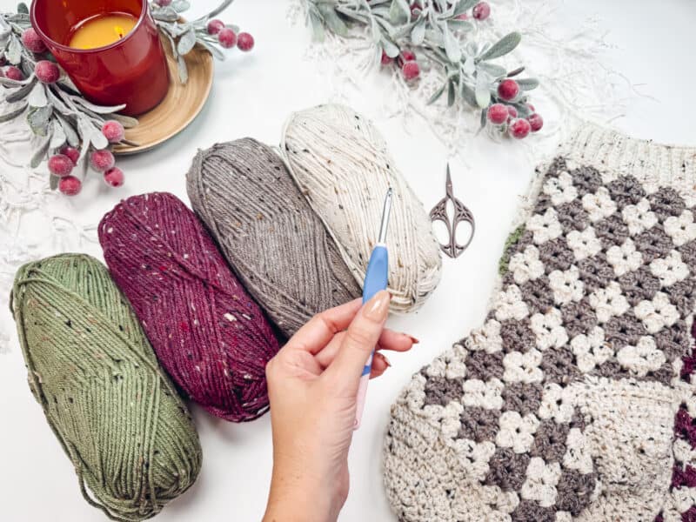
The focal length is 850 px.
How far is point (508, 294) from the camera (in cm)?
72.6
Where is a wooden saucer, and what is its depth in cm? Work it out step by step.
Position in the image: (173, 103)
Opposite edges: (124, 155), (210, 53)
Span in the image = √((210 - 124)² + (155 - 53)²) = 133 px
Physical span ≈ 12.3 cm
Distance from the camera = focal length · physical span / span in the image = 850 · 12.3 / 133 = 78.6 cm
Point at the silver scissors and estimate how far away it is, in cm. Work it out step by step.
Position in the image: (455, 219)
Opposite edges: (447, 163), (458, 257)
Span in the image = √((458 - 447)² + (257 - 163)²) = 95 px
Physical span ≈ 8.6 cm
Distance from the camera = focal length · physical span / span in the image = 850 · 8.6 / 95 = 76.9 cm
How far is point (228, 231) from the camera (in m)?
0.699
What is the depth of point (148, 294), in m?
0.678
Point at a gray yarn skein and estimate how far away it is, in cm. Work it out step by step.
Position in the image: (268, 231)
Opposite edges: (210, 148), (322, 310)
Span in the image = √((322 - 210)² + (310 - 148)²) = 197 px
Physical span ≈ 16.2 cm
Distance from the camera = focal length · physical span / span in the image = 850 · 16.2 / 197 = 69.9 cm
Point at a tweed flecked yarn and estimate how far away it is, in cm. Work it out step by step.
Position in the image: (190, 304)
Opposite edges: (127, 199), (257, 415)
Span in the image = √((257 - 127)² + (415 - 199)²) = 252 px
Physical span ≈ 20.0 cm
Distance from the camera = focal length · physical span / span in the image = 850 · 20.0 / 252 = 67.5 cm
